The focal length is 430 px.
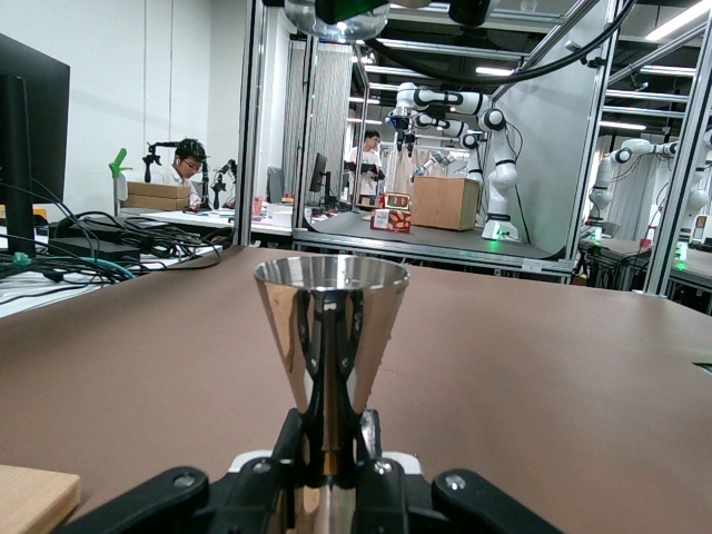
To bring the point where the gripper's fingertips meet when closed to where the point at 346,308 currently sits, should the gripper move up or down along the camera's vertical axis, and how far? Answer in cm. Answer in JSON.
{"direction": "up", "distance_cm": 5.3}

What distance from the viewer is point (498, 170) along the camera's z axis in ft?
7.743

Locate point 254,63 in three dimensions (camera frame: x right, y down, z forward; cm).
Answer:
(-28.9, -56.9, 117.5)

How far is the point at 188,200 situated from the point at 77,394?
2.374 meters

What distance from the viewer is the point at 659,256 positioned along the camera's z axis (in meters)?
1.142

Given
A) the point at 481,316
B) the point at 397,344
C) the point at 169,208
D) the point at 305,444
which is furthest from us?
the point at 169,208

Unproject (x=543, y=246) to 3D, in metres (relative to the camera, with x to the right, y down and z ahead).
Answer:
(0.921, -0.126, 2.154)

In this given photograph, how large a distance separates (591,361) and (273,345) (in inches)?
17.29

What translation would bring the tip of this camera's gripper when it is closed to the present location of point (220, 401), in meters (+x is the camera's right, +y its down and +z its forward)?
(-0.116, 0.055, 0.225)

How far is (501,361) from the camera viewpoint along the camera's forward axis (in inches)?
22.22

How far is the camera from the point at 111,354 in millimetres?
461

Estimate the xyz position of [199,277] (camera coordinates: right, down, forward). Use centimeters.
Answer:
(-31.6, 1.2, 85.1)

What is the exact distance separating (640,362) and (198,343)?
24.02 inches

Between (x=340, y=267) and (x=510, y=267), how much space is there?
5.745ft

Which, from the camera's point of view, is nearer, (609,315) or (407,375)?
(407,375)

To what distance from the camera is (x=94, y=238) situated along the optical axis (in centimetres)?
95.8

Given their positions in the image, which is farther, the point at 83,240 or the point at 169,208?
the point at 169,208

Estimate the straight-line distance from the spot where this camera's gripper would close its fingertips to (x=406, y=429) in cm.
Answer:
23.0

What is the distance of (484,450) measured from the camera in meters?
0.356

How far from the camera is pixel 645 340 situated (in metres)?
0.727

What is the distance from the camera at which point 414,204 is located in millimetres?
2848

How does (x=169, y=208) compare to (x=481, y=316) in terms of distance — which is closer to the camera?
(x=481, y=316)

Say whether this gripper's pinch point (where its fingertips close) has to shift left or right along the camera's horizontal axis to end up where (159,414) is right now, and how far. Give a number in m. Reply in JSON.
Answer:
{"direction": "left", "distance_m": 0.156}

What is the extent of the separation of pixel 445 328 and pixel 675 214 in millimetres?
842

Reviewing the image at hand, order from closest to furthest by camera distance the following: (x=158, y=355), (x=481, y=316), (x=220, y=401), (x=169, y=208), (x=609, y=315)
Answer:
(x=220, y=401) → (x=158, y=355) → (x=481, y=316) → (x=609, y=315) → (x=169, y=208)

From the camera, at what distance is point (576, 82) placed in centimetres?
197.2

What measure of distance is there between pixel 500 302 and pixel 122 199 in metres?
2.096
